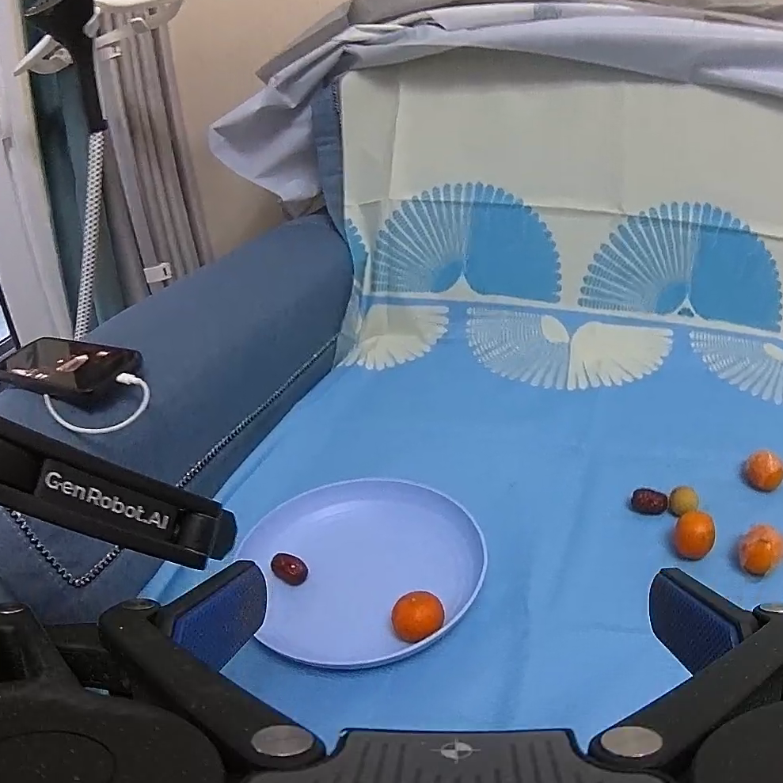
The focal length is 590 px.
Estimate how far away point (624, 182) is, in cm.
70.4
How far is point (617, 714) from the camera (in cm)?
33.4
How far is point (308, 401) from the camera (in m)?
0.690
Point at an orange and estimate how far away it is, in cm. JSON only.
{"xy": [416, 616], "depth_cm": 38.8}
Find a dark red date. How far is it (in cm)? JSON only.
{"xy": [285, 565], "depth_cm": 44.5}
